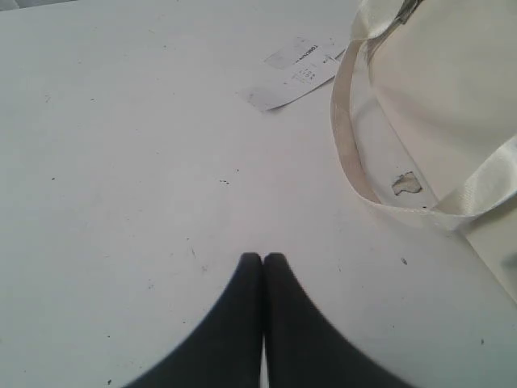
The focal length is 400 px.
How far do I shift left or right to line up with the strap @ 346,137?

About 77 millimetres to the right.

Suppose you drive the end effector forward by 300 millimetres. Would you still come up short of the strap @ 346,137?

no

